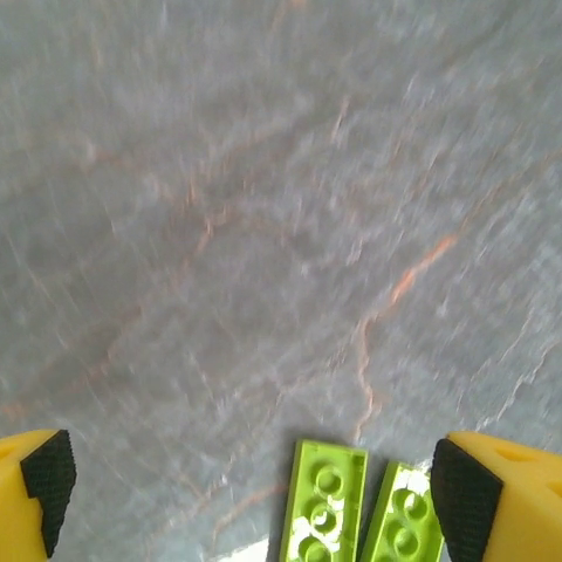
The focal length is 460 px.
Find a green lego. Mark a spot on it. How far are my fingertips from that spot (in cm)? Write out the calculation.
Where the fingertips would meet: pixel (253, 452), depth ≈ 9.4 cm
Green lego: pixel (327, 486), depth ≈ 20.8 cm
Ahead = object depth − fingertip depth = 20.8 − 9.4 = 11.4 cm
Right of the fingertips ≈ 3.5 cm
Down from the fingertips ≈ 5.8 cm
Total distance = √(ahead² + right² + down²) = √(11.4² + 3.5² + 5.8²) = 13.3 cm
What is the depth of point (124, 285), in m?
0.217
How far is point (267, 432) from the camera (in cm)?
21.7
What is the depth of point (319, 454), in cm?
20.9
